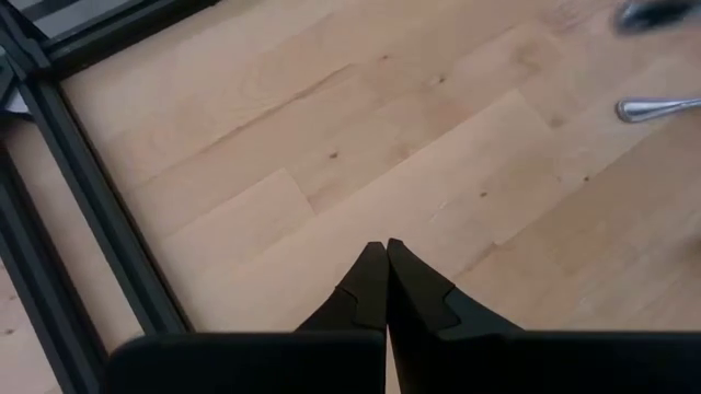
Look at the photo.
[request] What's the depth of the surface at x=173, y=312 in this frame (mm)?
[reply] Around 227 millimetres.
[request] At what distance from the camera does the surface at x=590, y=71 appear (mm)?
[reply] Around 301 millimetres.
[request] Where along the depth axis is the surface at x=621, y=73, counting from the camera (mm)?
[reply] Around 302 millimetres.
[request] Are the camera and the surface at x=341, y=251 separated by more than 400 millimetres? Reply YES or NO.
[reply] NO.
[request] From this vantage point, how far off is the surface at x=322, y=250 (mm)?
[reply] Around 255 millimetres.
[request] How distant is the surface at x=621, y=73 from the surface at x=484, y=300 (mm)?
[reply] Around 232 millimetres.
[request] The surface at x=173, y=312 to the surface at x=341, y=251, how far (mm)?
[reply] Around 116 millimetres.
